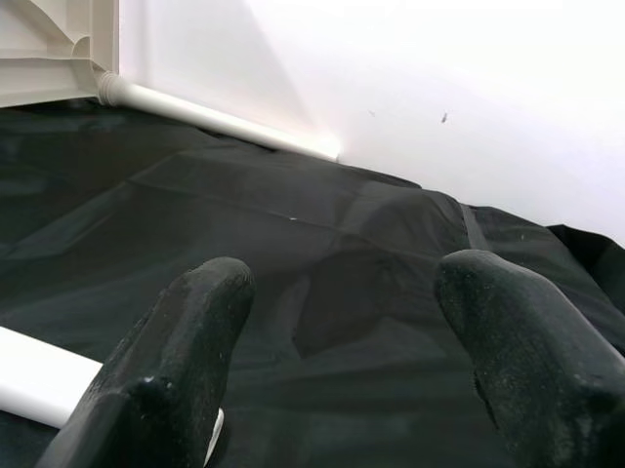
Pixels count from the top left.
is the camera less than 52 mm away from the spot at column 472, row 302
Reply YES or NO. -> NO
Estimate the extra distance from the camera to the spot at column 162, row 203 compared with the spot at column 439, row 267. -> That's about 216 mm.
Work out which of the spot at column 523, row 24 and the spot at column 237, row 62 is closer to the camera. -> The spot at column 523, row 24, by the look of it.
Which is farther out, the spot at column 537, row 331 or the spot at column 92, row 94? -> The spot at column 92, row 94 sits farther back.
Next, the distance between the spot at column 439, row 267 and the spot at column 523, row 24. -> Approximately 554 mm.
